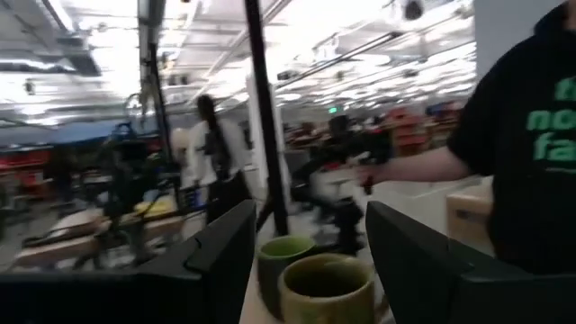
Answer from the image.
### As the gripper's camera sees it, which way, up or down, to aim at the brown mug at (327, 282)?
down

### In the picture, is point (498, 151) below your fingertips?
no

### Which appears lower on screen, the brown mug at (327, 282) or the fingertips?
the brown mug at (327, 282)

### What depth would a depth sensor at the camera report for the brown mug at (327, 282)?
about 353 mm

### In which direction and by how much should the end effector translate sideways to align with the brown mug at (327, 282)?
right by 34 mm

